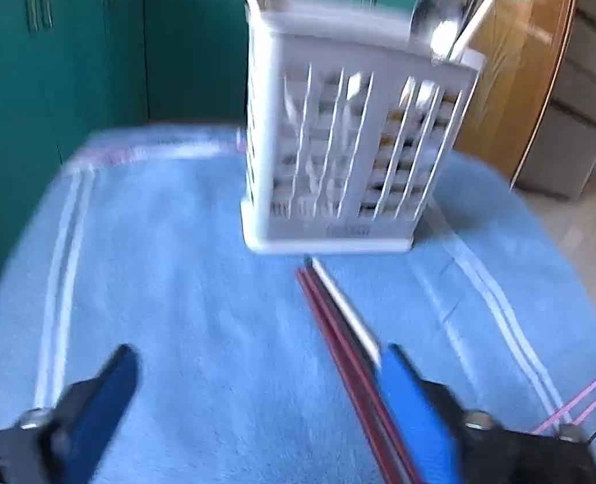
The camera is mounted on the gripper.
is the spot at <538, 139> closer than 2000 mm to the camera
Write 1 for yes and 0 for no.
1

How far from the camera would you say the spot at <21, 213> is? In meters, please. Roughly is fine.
about 0.56 m

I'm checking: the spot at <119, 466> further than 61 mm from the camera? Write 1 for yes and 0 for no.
1

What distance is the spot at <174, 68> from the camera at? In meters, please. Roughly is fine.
about 1.24 m

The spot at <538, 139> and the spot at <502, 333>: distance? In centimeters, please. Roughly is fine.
about 159 cm

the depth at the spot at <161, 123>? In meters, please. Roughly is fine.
about 1.40 m

